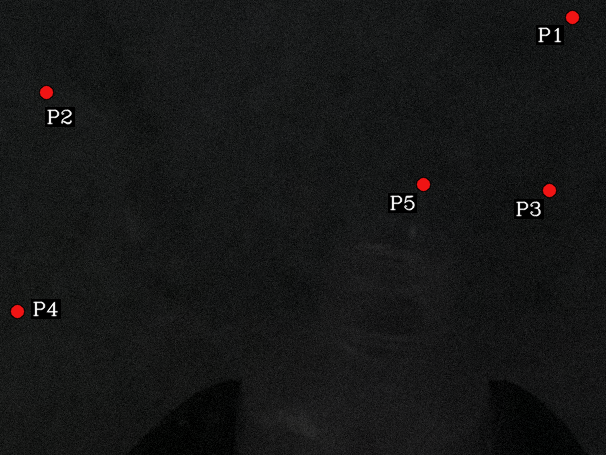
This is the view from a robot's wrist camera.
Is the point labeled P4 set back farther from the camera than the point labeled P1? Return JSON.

{"result": true}

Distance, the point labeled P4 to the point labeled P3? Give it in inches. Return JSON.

{"result_in": 4}

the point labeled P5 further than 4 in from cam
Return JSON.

{"result": true}

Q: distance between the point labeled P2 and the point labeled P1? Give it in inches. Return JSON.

{"result_in": 3}

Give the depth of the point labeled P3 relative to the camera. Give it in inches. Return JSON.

{"result_in": 5}

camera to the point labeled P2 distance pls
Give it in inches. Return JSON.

{"result_in": 5}

